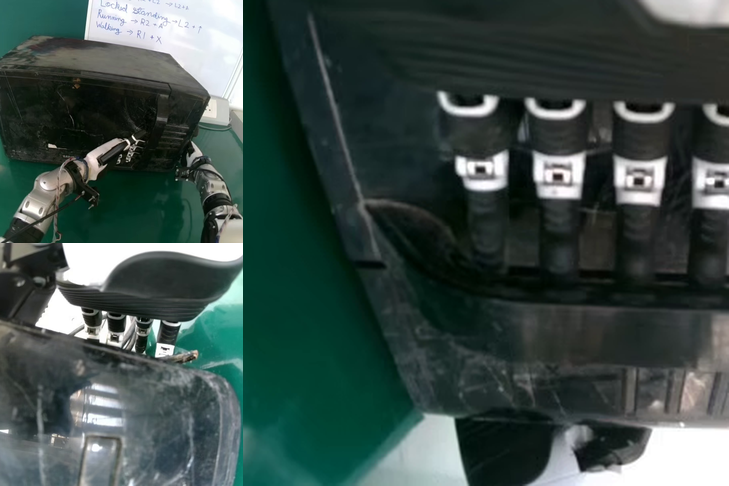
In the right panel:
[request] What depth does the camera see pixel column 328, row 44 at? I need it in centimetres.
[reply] Roughly 14.7 cm.
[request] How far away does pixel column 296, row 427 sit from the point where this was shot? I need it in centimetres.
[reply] Roughly 18.9 cm.
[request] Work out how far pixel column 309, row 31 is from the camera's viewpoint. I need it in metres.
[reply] Roughly 0.146 m.
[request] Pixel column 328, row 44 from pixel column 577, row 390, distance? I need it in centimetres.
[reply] Roughly 15.2 cm.
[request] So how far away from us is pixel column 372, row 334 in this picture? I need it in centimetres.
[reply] Roughly 24.5 cm.
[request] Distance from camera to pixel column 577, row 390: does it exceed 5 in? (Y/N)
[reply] Y.
